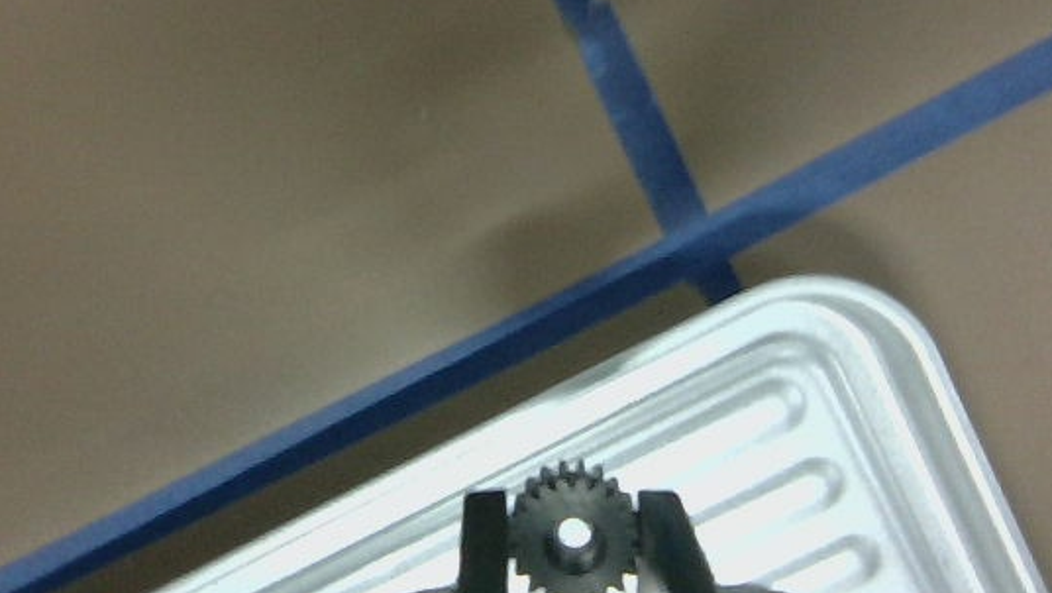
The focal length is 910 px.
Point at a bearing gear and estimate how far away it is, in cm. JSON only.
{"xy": [572, 525], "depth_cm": 14.7}
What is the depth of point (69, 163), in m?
0.189
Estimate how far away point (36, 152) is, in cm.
18.9
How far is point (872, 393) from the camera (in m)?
0.190
